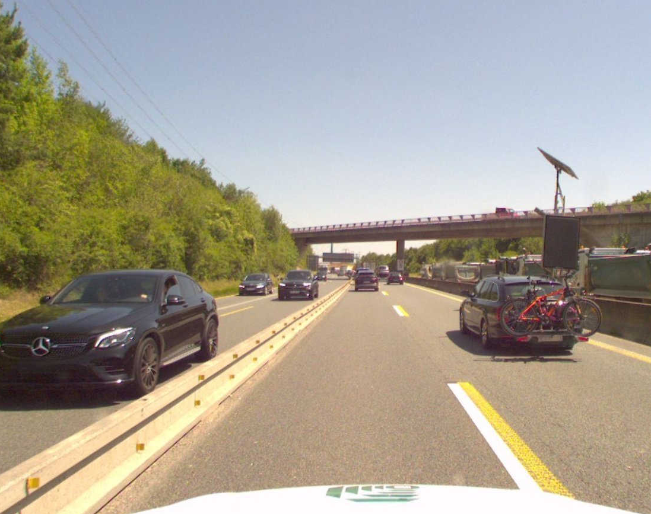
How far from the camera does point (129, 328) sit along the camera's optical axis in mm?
7721

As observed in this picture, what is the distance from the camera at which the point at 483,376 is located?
8.21m

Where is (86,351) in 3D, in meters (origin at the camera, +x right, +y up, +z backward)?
(-3.07, -1.23, -7.73)

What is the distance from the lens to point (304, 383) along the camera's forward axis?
7852 mm

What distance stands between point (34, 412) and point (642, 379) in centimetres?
767

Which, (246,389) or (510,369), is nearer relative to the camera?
(246,389)

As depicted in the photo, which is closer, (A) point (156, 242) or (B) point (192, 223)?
(A) point (156, 242)

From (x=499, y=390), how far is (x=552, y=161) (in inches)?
744

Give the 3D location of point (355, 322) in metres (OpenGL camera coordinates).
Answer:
(1.00, -1.95, -17.37)

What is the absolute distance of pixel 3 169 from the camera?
27258 millimetres

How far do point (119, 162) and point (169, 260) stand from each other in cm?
720

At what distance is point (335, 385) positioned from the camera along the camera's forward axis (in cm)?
771

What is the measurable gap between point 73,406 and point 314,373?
10.7ft

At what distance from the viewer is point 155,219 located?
35198 mm

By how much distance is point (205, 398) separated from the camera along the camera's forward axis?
6.38m

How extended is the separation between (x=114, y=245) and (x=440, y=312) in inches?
636

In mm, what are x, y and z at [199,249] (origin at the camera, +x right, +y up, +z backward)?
(-9186, 511, -43799)

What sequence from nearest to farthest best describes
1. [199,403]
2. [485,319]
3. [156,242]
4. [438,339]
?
[199,403]
[485,319]
[438,339]
[156,242]

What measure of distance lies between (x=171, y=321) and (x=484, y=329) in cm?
609

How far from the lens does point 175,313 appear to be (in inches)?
333

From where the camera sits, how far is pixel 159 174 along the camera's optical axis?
163 feet

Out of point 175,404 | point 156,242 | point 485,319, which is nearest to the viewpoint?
point 175,404

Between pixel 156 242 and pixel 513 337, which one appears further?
pixel 156 242
